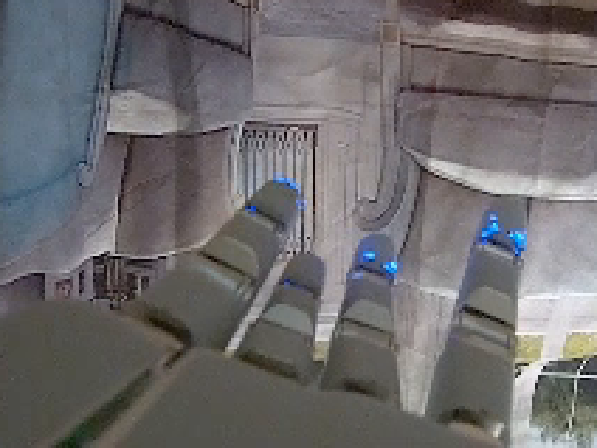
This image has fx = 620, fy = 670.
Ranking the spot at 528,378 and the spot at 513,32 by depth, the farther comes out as the spot at 528,378.
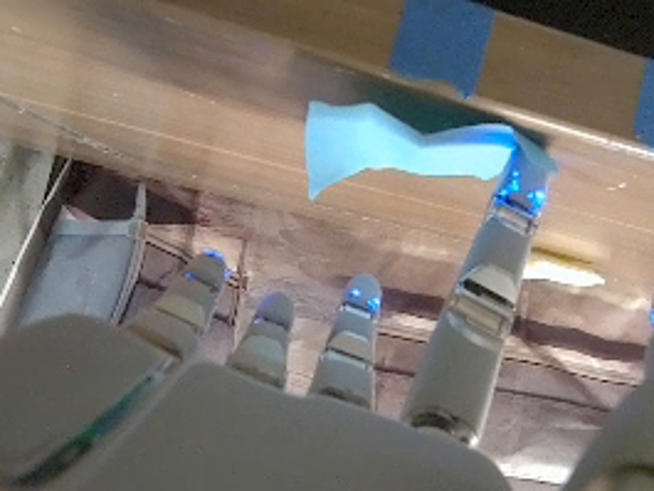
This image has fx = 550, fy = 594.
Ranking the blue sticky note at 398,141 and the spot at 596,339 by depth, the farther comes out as the spot at 596,339.
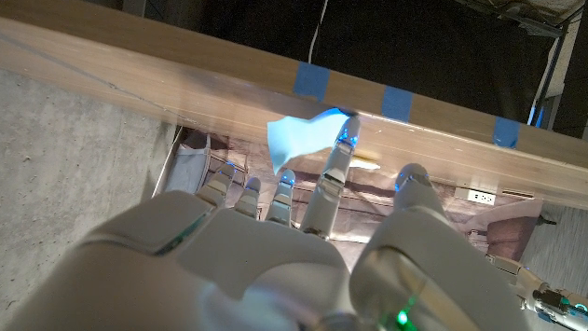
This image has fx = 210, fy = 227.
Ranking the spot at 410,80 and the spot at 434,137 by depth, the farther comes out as the spot at 410,80.
